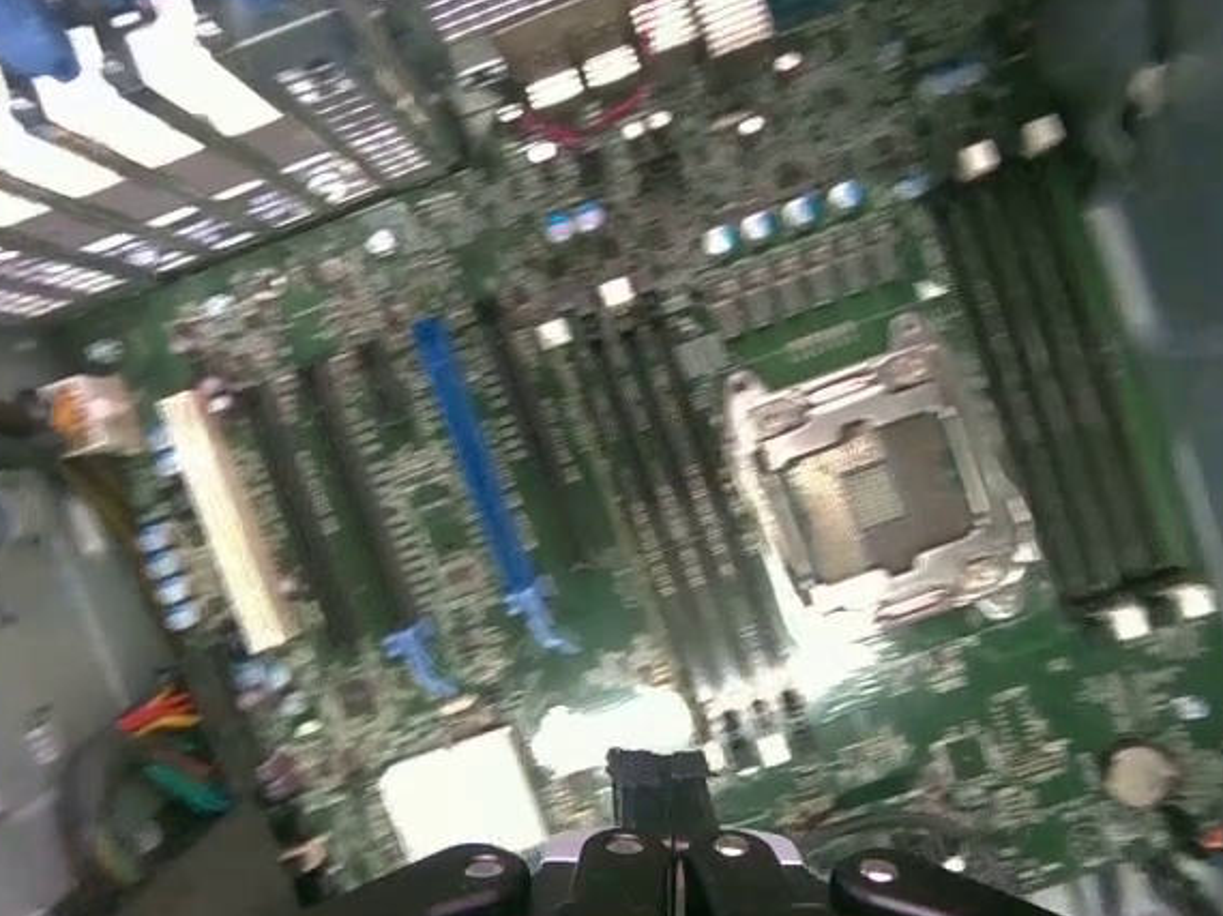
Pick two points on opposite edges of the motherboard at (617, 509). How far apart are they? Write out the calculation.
Physical size ≈ 31.9 cm
Edge pixels: (189, 649), (1125, 345)
Apparent size = sqrt((1125 - 189)^2 + (649 - 345)^2) = 984 px
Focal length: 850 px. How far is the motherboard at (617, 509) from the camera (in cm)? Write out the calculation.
Distance from the camera = focal length * physical size / apparent size = 850 * 31.9 / 984 = 27.6 cm
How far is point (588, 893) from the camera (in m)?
0.088
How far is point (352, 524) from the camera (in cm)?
27.6
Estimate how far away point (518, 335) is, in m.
0.272
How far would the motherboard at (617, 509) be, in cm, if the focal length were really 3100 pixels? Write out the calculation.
Distance from the camera = focal length * physical size / apparent size = 3100 * 31.9 / 984 = 100.5 cm
